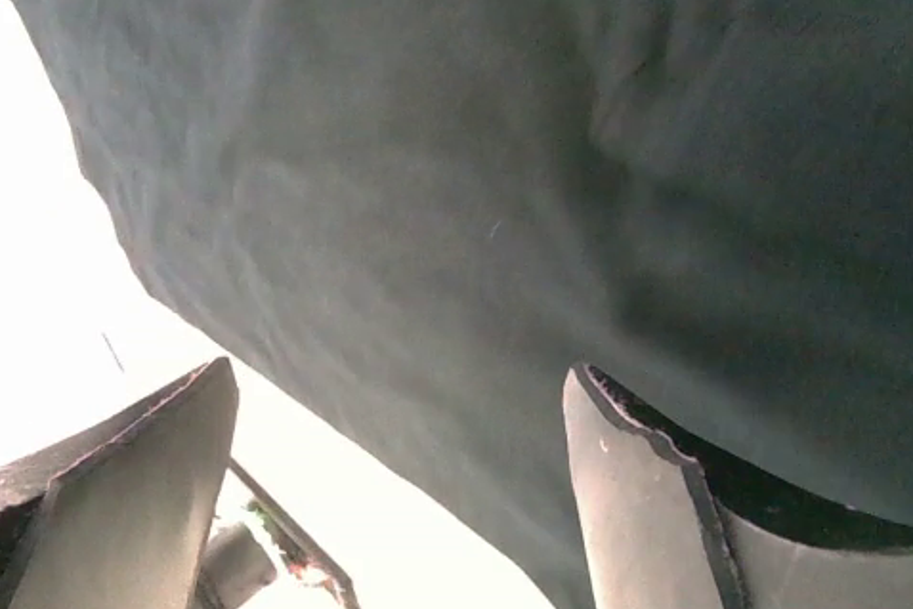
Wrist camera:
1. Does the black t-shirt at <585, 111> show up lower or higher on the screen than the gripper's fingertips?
The black t-shirt at <585, 111> is higher in the picture.
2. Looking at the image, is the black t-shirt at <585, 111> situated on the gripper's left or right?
Hmm, right.
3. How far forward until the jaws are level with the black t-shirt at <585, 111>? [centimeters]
I'd say 3.2 cm.
